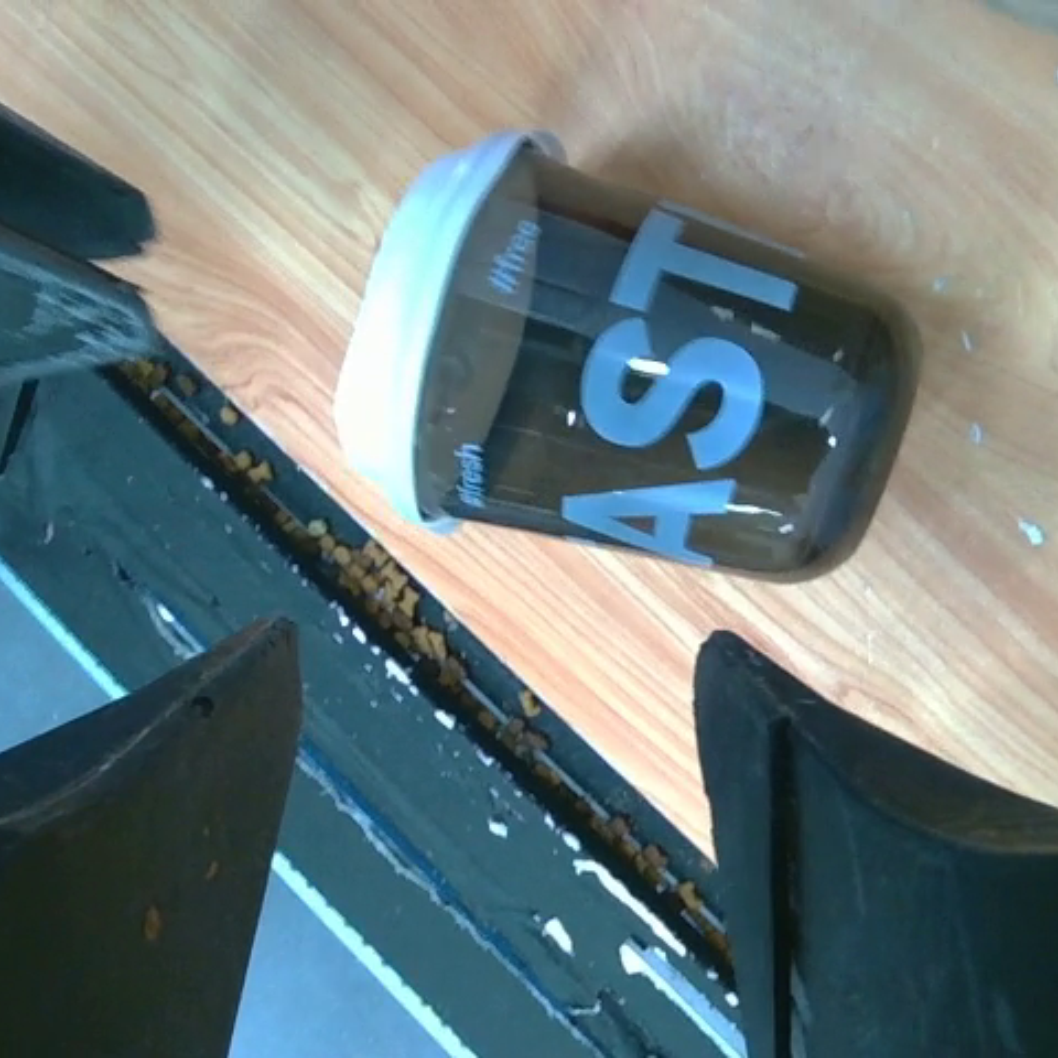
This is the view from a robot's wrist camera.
The real width of the cup is roughly 2.7 inches.
The actual length of the cup is close to 4.1 inches.
Taking depth into account, the white lid at pixel x=408, y=281 and the cup at pixel x=629, y=384 are 1.8 inches apart.
In this image, the depth of the white lid is roughly 6.8 inches.
Along the camera's viewing axis, the cup is 6.8 inches out.
